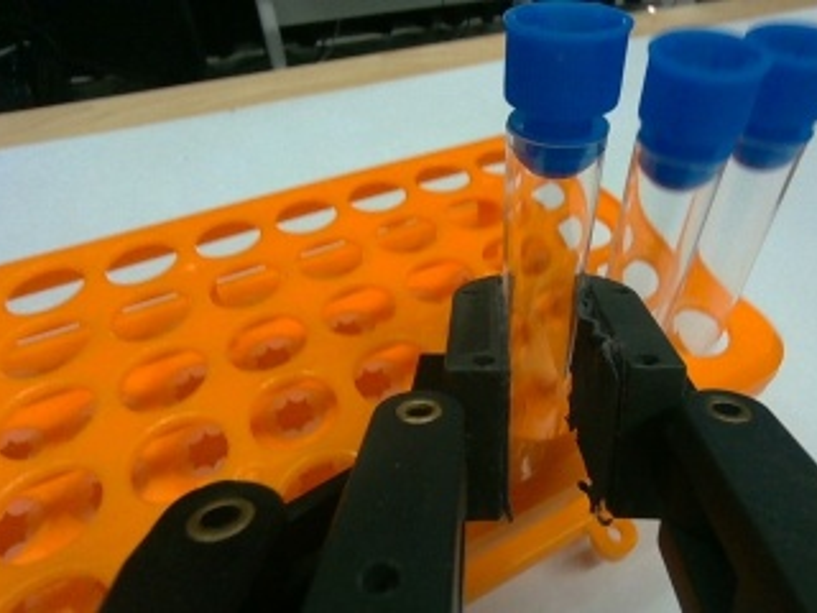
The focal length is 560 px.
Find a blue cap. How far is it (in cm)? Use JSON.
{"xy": [708, 67], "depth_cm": 7.6}
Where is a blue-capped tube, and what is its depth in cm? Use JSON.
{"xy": [813, 54], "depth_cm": 8.5}
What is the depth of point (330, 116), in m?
0.311
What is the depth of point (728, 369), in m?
0.126
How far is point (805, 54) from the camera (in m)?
0.085
